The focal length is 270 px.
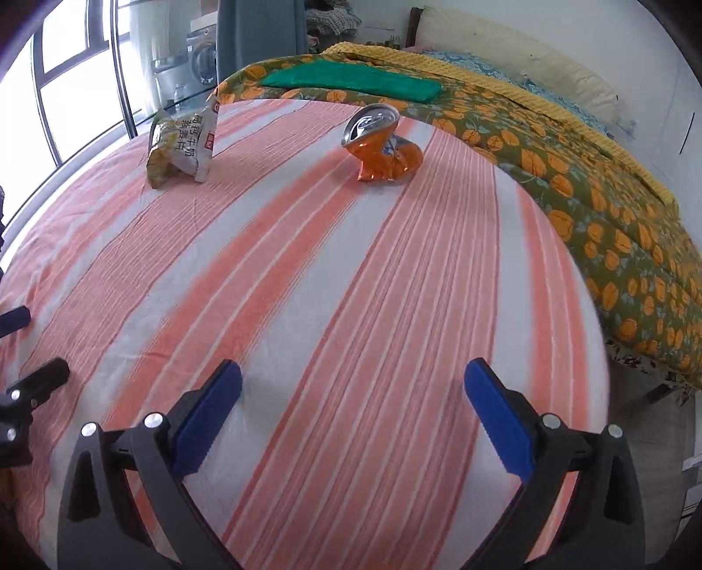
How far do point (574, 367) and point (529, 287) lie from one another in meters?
0.06

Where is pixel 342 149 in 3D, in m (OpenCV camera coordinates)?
(-0.008, -0.141, 0.246)

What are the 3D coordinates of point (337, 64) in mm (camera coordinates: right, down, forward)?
(-35, -576, 513)

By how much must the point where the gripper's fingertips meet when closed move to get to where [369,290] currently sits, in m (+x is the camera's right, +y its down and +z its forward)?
(0.009, -0.036, 0.015)

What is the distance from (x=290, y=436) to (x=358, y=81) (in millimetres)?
575

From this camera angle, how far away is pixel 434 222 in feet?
0.61

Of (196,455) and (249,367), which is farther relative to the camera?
(249,367)

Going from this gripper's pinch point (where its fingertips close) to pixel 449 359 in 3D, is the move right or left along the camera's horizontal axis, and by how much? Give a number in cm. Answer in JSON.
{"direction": "right", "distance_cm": 4.7}

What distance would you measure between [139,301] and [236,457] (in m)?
0.11

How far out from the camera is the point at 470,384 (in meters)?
0.10

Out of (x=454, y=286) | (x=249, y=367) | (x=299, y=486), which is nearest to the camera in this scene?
(x=299, y=486)

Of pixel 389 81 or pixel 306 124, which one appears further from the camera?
pixel 389 81

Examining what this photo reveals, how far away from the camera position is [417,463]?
3.70 inches

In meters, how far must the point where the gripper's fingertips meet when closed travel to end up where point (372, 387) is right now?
0.02

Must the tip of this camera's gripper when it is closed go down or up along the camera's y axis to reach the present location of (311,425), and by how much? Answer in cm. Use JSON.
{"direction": "down", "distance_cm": 2.0}

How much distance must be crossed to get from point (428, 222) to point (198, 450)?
0.19 metres

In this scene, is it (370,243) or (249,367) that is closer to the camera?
(249,367)

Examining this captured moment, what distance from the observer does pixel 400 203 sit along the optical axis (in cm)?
19.6

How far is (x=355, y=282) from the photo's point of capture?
0.484ft

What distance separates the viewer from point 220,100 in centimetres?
39.9

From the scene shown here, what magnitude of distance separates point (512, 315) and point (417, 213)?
100 millimetres

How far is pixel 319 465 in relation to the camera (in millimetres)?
91

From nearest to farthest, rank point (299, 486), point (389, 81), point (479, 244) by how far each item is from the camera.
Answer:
point (299, 486) < point (479, 244) < point (389, 81)

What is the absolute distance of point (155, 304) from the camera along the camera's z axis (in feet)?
0.41

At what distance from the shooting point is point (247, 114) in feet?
1.02

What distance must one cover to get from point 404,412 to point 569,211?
0.40 metres

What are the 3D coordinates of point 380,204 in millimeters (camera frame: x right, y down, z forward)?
(22, -63, 193)
